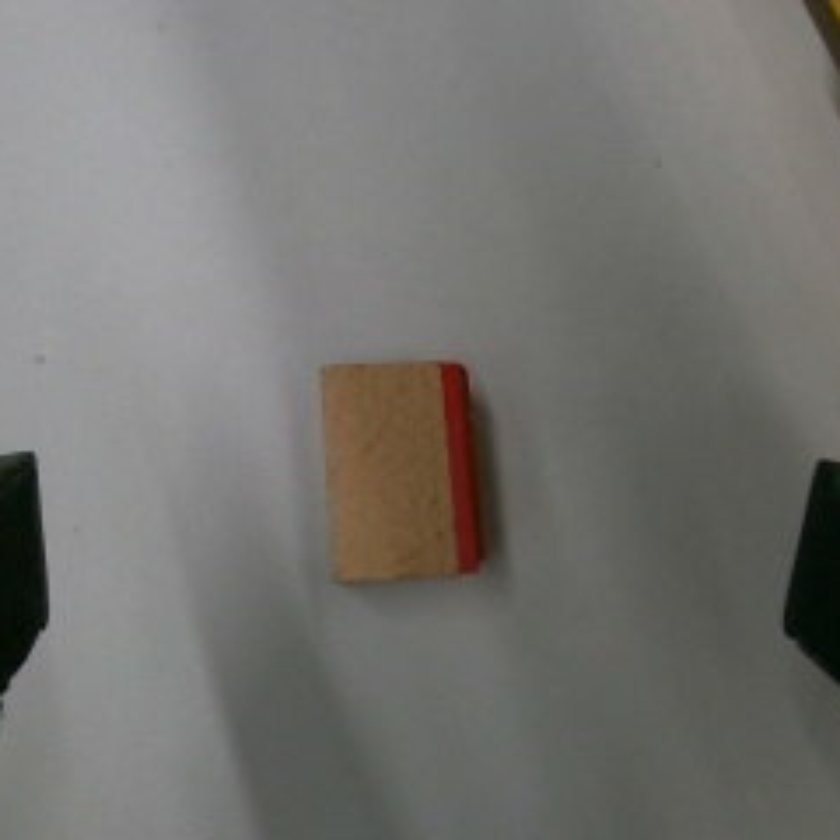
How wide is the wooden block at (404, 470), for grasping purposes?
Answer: 0.025 meters.
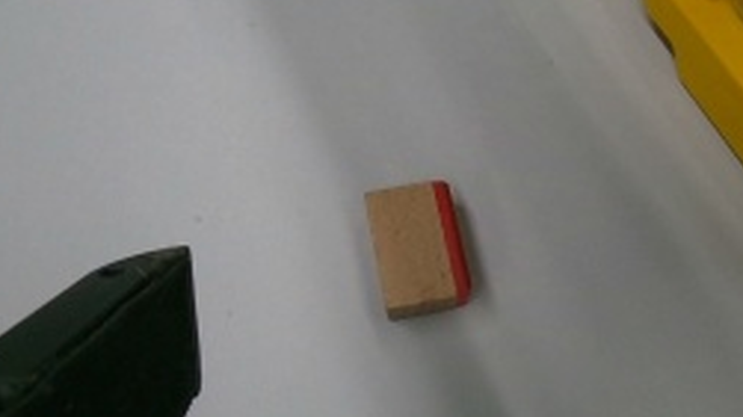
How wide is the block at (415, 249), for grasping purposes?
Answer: 0.023 meters.
